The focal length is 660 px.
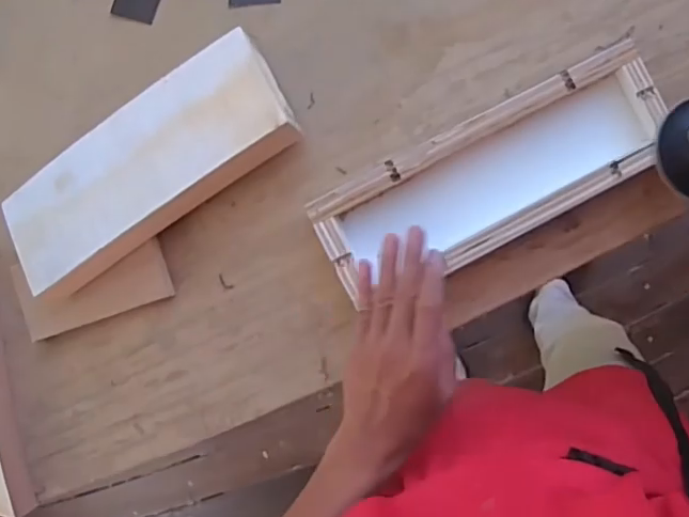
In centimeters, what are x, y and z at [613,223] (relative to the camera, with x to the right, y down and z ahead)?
(23.2, -2.8, 53.6)

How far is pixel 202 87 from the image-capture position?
535mm

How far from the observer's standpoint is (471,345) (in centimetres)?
135.4

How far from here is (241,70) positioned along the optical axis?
0.528m

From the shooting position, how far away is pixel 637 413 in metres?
0.511

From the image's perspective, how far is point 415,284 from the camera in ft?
1.524

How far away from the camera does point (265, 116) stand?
1.716ft

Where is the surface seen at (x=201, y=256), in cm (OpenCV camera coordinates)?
(-13.6, 0.2, 61.2)

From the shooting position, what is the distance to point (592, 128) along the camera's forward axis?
1.692ft

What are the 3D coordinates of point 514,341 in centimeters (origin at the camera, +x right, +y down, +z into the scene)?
(33.6, 17.2, 129.3)

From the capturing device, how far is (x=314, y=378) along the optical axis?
1.962ft

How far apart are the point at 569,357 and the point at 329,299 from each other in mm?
416

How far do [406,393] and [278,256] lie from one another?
7.79 inches

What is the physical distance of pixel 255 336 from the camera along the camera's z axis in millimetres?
606
